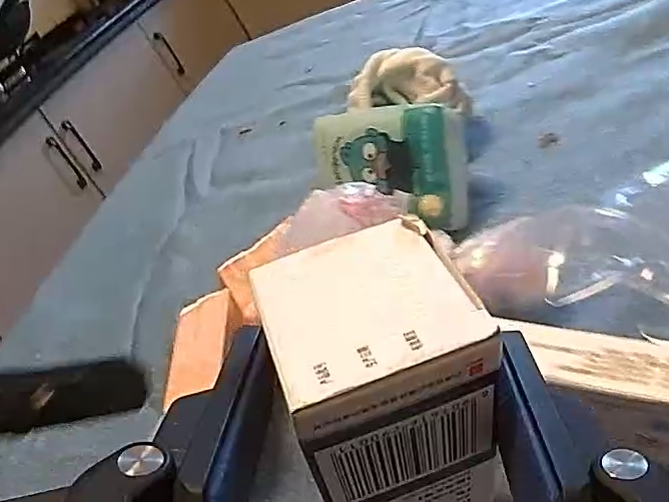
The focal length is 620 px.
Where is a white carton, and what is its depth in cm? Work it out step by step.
Pixel: (384, 344)
Endpoints: (294, 428), (499, 358)
Apparent size = √((499 − 294)² + (428 − 358)²) = 217 px
True size ≈ 3.5 cm
Depth = focal length × true size / apparent size = 620 × 3.5 / 217 = 10.0 cm
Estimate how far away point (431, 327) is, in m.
0.100
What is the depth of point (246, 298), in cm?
26.4
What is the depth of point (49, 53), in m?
1.350
